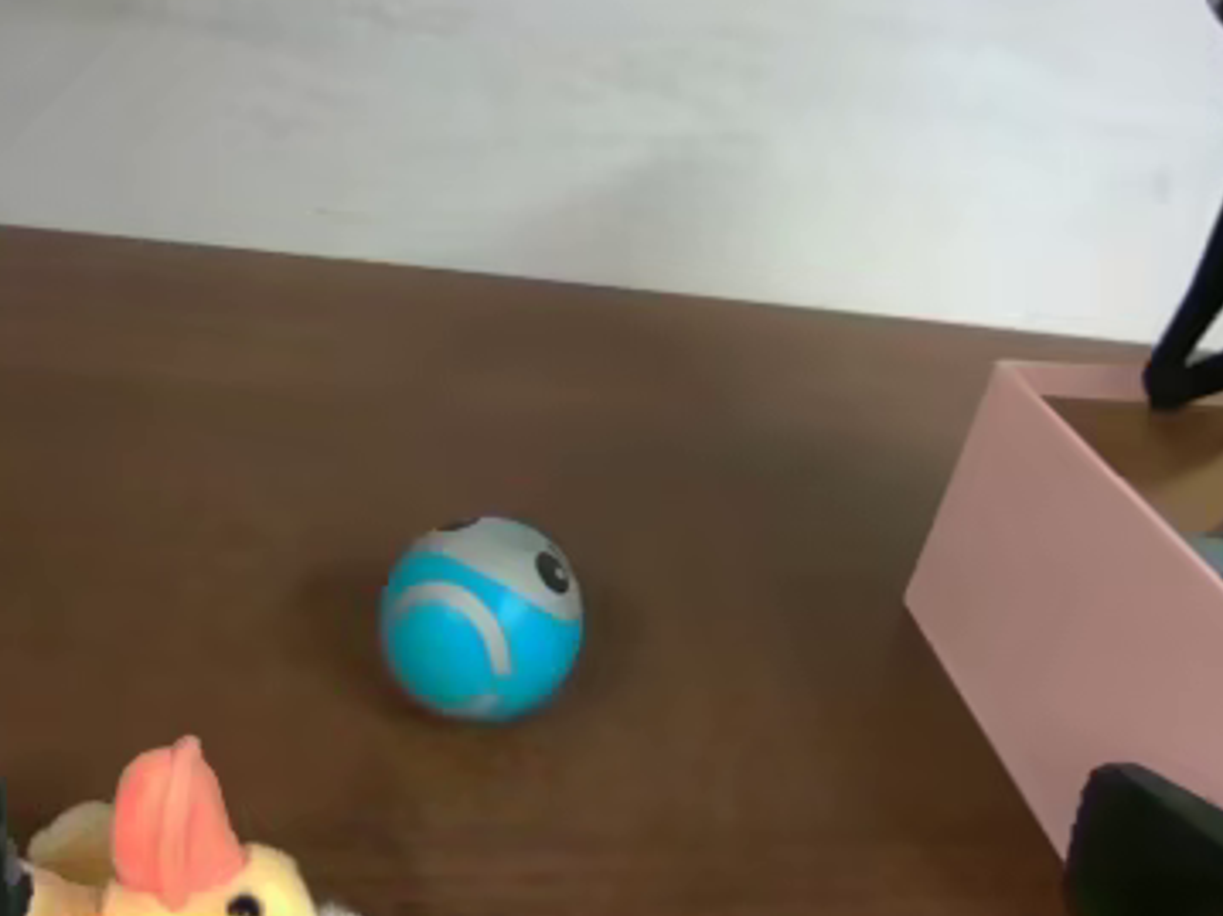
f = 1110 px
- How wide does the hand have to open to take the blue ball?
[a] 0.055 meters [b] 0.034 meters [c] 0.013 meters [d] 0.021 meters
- a
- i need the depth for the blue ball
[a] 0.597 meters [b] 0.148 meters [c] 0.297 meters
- c
